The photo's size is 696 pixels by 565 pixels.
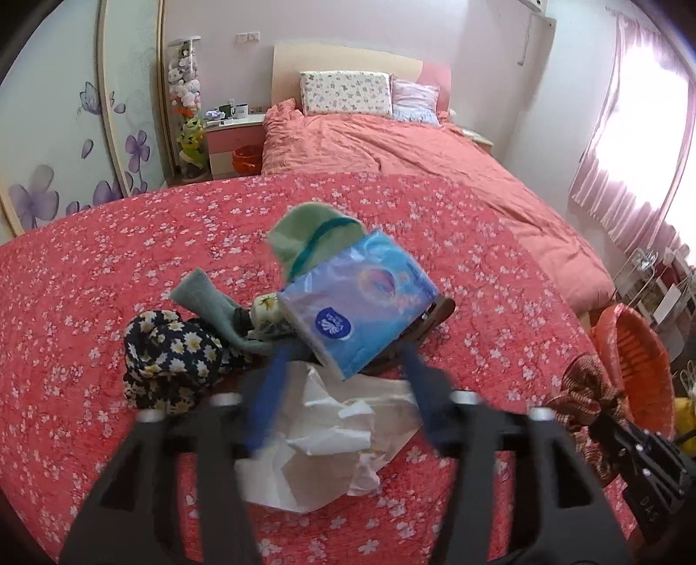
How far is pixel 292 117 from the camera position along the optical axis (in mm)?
1352

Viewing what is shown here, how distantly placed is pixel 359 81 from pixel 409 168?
1.05 meters

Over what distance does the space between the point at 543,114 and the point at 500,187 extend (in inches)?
76.47

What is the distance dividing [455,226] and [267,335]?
0.818 feet

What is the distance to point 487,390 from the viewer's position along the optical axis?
0.523ft

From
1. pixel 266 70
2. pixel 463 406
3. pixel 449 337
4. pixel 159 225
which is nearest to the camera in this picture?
pixel 463 406

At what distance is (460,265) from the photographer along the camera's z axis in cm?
24.8

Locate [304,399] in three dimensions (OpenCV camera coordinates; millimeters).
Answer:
(-18, 47, 103)

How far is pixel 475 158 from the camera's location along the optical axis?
133.1 cm

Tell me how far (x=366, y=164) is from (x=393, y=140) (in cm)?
49.6

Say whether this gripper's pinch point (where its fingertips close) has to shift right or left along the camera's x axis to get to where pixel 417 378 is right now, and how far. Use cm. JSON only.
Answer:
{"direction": "right", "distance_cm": 2.5}

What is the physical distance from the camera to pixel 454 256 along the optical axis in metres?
0.26

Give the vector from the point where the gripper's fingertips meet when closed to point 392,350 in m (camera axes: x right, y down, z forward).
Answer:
(0.028, 0.005, 0.027)

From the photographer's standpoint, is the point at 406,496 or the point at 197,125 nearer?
the point at 406,496

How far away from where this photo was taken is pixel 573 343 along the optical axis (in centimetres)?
19.4

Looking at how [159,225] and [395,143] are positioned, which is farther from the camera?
[395,143]

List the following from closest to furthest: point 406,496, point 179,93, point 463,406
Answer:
point 463,406, point 406,496, point 179,93

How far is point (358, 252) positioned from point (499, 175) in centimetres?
149.4

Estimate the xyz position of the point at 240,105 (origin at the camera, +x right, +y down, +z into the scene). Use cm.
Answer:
(-75.6, -128.1, 149.0)

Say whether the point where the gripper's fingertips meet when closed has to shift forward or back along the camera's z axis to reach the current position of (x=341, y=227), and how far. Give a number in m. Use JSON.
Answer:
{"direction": "forward", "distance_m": 0.020}

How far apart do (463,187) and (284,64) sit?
1.81m

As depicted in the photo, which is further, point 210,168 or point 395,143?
point 210,168

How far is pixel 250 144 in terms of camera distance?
152.6 cm

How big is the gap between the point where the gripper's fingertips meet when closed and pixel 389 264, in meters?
0.05

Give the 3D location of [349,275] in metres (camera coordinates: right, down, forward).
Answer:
(0.001, -0.005, 0.131)

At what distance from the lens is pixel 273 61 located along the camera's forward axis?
133.0cm

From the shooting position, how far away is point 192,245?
0.728 feet
